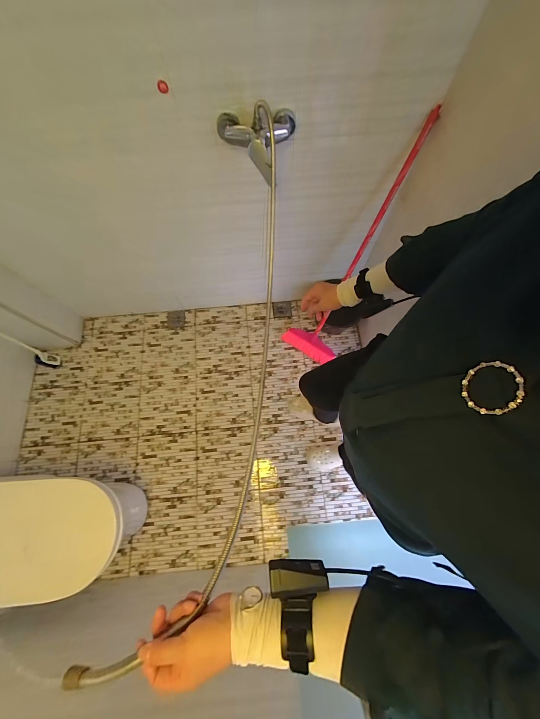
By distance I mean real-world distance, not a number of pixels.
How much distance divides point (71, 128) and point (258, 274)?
794mm

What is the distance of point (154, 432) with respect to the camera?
53.83 inches

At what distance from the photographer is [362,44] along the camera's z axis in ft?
1.927

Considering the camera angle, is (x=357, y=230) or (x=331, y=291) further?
(x=357, y=230)

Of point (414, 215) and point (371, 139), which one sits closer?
point (371, 139)

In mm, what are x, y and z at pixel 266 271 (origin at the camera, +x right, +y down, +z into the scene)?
(-18, -421, 1317)

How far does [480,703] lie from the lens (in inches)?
9.43

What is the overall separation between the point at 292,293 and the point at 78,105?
1.063 metres

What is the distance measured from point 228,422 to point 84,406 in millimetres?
744

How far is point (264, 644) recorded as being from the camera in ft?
0.985

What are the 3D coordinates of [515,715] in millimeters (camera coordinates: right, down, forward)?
(178, 258, 199)

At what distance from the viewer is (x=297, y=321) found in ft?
5.048

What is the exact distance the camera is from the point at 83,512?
0.897 meters

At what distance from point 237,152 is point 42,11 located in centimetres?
41.9

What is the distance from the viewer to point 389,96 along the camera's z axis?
0.686 m

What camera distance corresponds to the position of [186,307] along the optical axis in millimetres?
1563

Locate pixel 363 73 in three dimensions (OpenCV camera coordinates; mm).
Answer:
(212, -651, 626)

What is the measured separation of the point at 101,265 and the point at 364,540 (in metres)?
1.534

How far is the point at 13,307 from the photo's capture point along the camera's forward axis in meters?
1.191

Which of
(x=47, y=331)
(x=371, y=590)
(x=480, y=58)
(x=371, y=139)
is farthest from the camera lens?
(x=47, y=331)

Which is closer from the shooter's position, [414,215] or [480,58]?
[480,58]

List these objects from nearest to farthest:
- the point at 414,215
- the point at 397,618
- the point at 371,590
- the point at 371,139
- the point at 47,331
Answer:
the point at 397,618, the point at 371,590, the point at 371,139, the point at 414,215, the point at 47,331

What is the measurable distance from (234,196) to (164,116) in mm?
282
